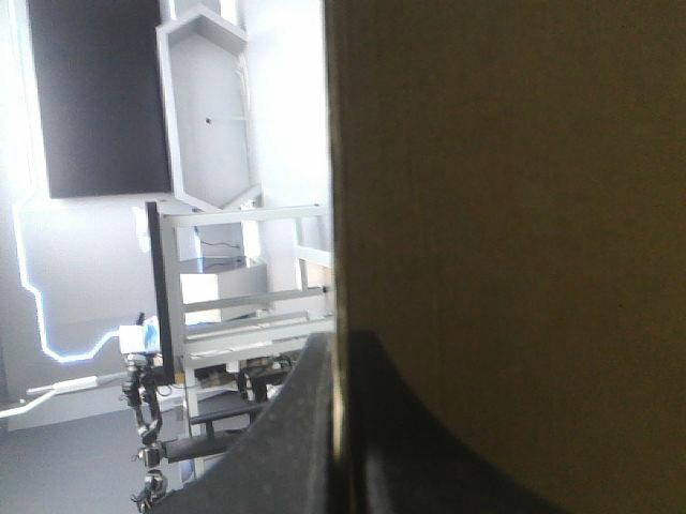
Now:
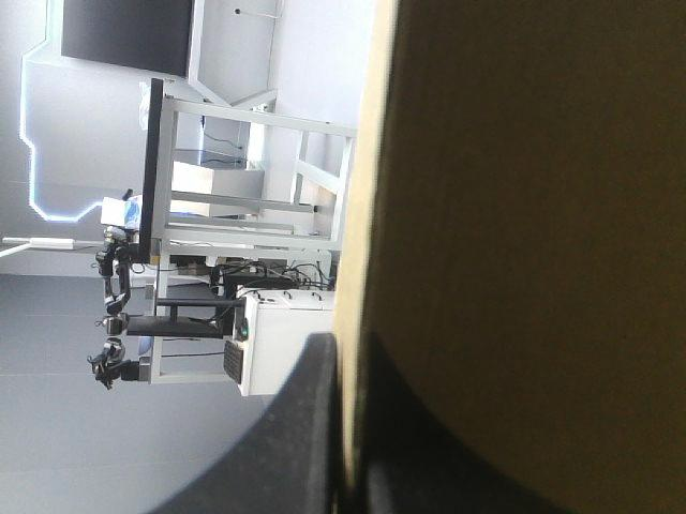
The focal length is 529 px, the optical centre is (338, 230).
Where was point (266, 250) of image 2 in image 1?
[285, 342]
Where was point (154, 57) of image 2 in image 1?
[139, 180]
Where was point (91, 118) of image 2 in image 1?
[90, 252]
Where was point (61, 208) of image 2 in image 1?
[76, 347]
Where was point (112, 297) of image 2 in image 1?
[144, 426]
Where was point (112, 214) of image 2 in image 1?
[130, 342]
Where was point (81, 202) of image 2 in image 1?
[95, 337]
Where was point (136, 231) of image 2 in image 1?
[157, 353]
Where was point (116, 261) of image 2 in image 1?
[142, 389]
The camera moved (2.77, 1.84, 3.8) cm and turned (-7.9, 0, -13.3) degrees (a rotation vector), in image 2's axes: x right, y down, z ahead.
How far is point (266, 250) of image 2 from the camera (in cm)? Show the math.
Match in image 1: (285, 342)
Lens distortion: small
With the camera's turn undone = (285, 342) rotated by (7.9, 0, 13.3) degrees = (270, 253)
Parallax in x = 270 - 266 = 4 px, too small to triangulate
Depth: about 306.2 cm
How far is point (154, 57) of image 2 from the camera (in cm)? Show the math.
Match in image 1: (139, 180)
Lens distortion: small
With the camera's turn undone = (139, 180) rotated by (7.9, 0, 13.3) degrees = (159, 59)
Parallax in x = 159 - 154 = 5 px, too small to triangulate
Depth: about 494.9 cm
